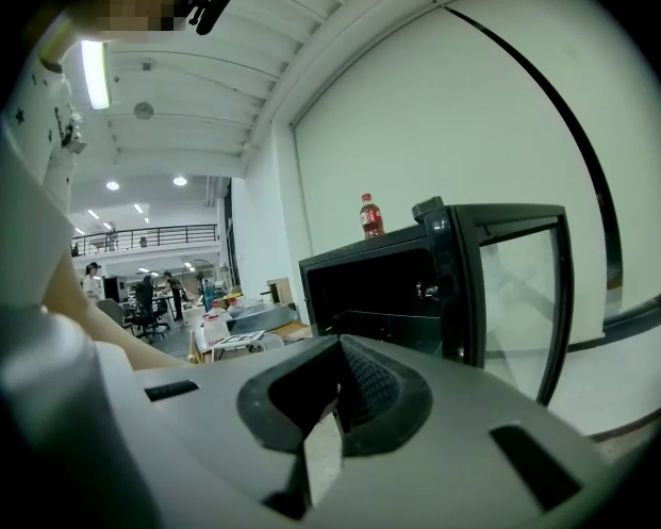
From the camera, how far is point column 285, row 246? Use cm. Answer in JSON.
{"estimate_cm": 125.6}
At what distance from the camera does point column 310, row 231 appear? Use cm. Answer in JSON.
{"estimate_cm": 134.3}
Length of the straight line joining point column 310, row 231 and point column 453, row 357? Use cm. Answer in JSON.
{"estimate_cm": 130.9}
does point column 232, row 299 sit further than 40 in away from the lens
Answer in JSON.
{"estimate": true}
